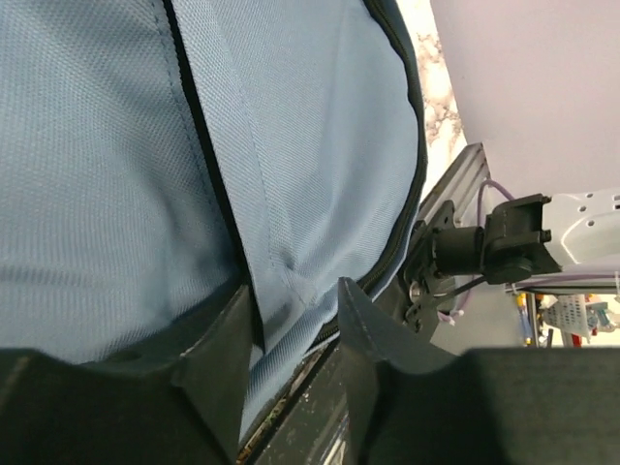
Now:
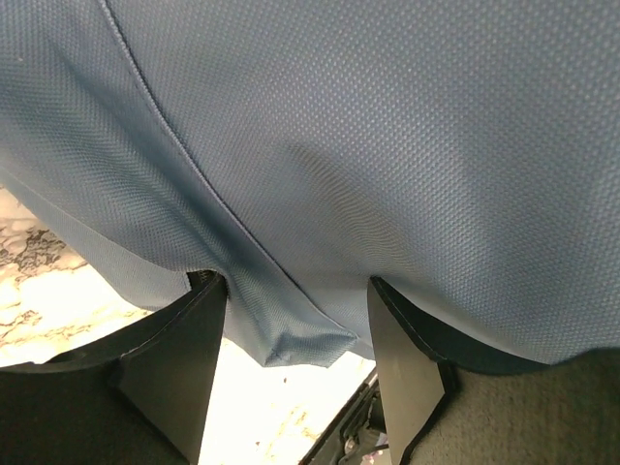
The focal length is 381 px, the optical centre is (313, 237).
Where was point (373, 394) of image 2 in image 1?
[433, 230]
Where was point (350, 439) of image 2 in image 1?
[414, 284]
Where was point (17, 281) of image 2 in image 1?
out of view
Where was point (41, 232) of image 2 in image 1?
out of view
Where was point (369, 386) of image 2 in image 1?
[426, 220]
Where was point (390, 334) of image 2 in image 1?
on the gripper
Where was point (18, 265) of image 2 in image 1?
out of view
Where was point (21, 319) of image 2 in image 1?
out of view
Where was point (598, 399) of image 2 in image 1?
on the gripper
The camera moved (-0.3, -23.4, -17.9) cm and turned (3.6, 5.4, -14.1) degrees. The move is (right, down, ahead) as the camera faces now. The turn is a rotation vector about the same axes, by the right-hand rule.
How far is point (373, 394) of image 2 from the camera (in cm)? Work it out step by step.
Match in image 1: (433, 230)
Lens distortion: small
With the camera's turn undone = (433, 230) rotated by (-3.6, -5.4, 14.1) degrees = (390, 278)
Parallax in y = 278 - 394 = -116 px
Pixels from centre = 278 - 237 = 41 px
Depth = (focal length * move down - pixels from centre * move ahead) / parallax = (381 * (-23.4) - 41 * (-17.9)) / (-116) = (-8915.4 - (-733.9)) / (-116) = -8181.5 / (-116) = 70.5 cm
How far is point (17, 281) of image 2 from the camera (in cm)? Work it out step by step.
Match in image 1: out of view, so can't triangulate
Estimated depth ≈ 24.6 cm
